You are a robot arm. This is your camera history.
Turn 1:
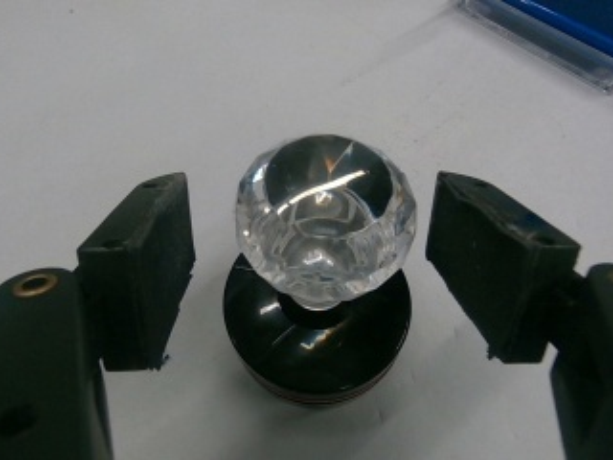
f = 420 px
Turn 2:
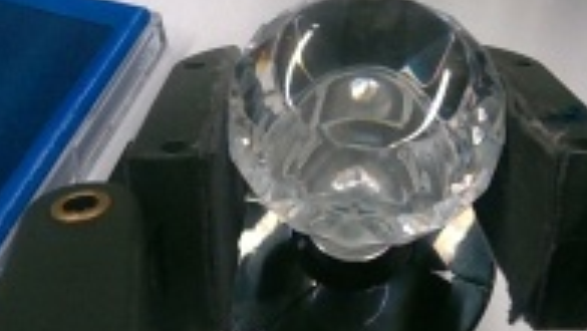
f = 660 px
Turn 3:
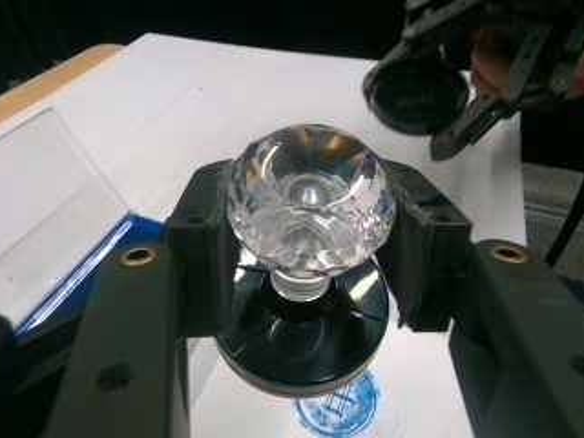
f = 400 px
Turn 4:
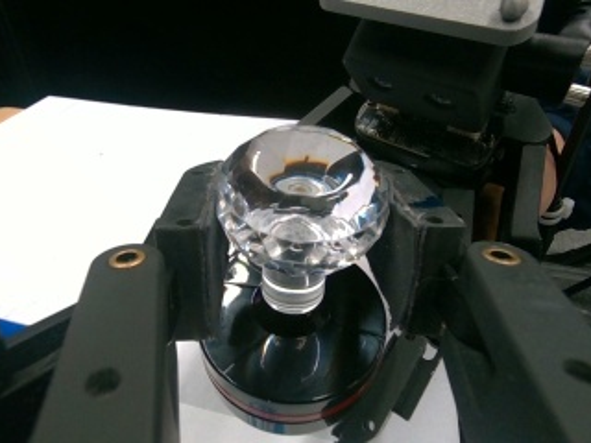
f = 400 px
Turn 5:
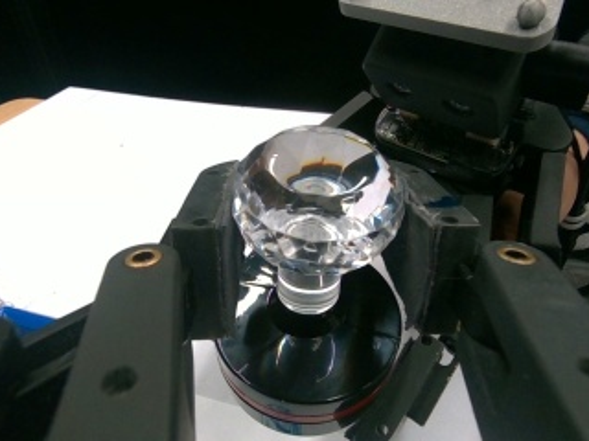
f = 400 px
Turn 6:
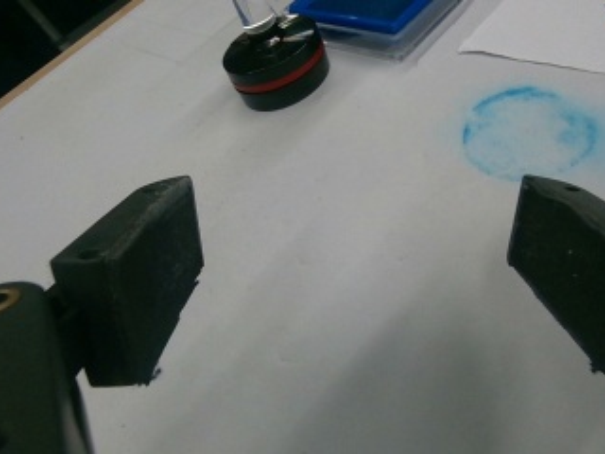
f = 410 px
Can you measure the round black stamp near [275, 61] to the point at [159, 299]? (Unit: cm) 14.8 cm
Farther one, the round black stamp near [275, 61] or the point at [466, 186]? The round black stamp near [275, 61]
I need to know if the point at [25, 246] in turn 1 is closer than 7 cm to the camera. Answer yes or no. No
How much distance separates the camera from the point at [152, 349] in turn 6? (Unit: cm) 8.1 cm
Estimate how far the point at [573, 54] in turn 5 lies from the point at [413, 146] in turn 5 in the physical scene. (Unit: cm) 5.5 cm
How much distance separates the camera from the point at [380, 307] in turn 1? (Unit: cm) 11.3 cm
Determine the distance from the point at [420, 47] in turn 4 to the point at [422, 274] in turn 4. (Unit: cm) 8.0 cm
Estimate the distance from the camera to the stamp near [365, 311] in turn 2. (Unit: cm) 10.1 cm
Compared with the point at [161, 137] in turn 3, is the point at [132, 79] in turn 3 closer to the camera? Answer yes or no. No
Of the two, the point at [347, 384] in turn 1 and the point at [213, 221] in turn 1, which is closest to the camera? The point at [347, 384] in turn 1
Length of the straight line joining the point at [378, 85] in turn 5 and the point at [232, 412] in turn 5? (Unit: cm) 16.3 cm
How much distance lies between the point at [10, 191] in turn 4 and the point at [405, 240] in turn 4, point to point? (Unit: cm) 38.7 cm
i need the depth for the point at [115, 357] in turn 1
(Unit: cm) 7.7 cm
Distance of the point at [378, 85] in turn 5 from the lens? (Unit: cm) 14.6 cm
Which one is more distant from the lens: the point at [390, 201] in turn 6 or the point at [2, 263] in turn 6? The point at [2, 263] in turn 6
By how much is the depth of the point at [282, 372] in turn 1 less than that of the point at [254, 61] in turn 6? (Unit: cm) 9.7 cm
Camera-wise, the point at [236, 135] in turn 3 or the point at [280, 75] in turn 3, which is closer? The point at [236, 135] in turn 3
